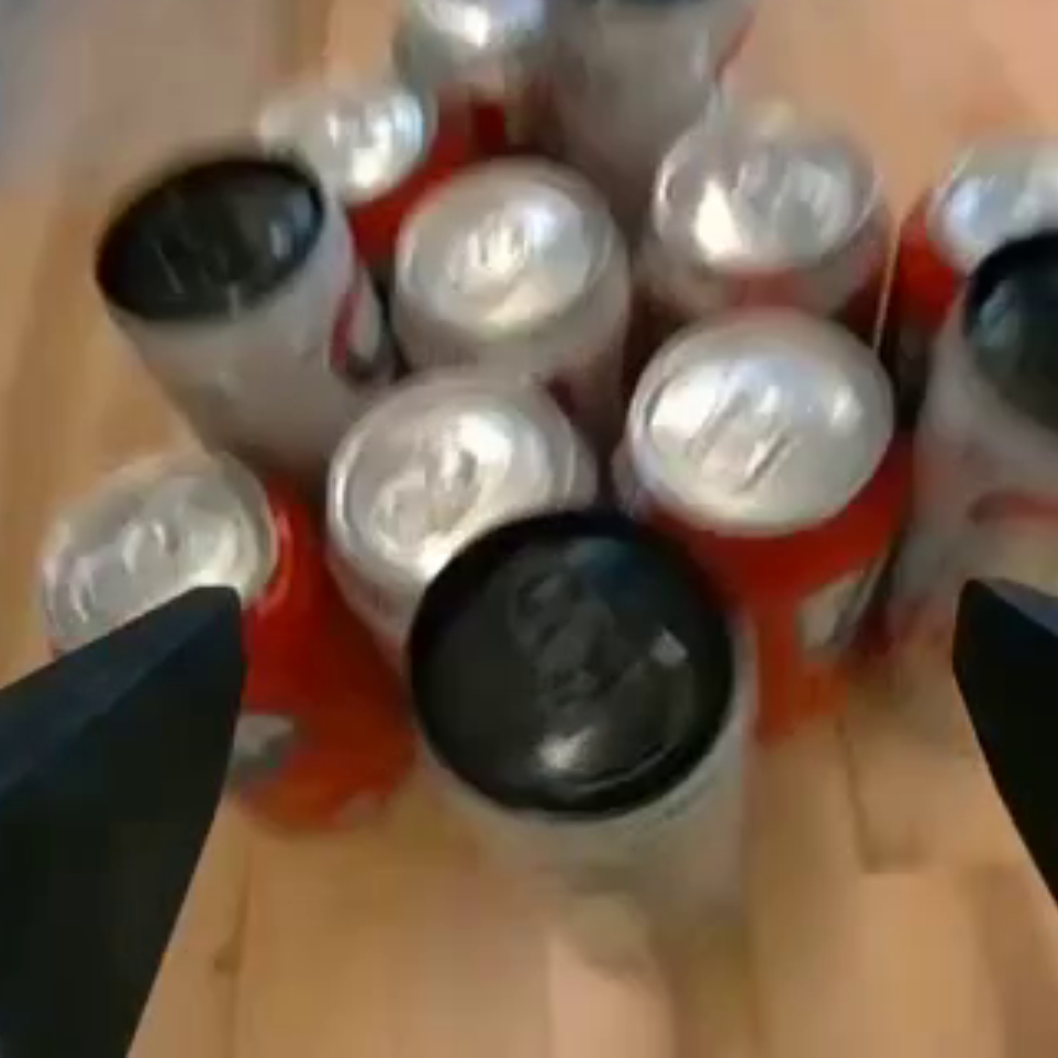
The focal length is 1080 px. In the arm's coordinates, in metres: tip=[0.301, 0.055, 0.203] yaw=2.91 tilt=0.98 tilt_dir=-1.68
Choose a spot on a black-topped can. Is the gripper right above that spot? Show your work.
Black-topped can: at (571, 664)
Spot straight below the gripper: (683, 842)
Offset right in the picture ≈ -0.015 m
Offset up in the picture ≈ 0.025 m
Picture right, in the arm's axes = (cos(yaw), sin(yaw)) = (cos(2.91), sin(2.91)) = (-0.973, 0.230)
Picture up, in the arm's axes = (-sin(yaw), cos(yaw)) = (-0.230, -0.973)
Move = offset right × picture right + offset up × picture up = -0.015 × (-0.973, 0.230) + 0.025 × (-0.230, -0.973) = (0.009, -0.028) m
Target = tip + move = (0.301, 0.055) + (0.009, -0.028) = (0.310, 0.027) m
Distance to move = √(0.009² + (-0.028)²) = 0.029 m
Lined up (within 0.02 m)? 0.029 ≥ 0.02, so no
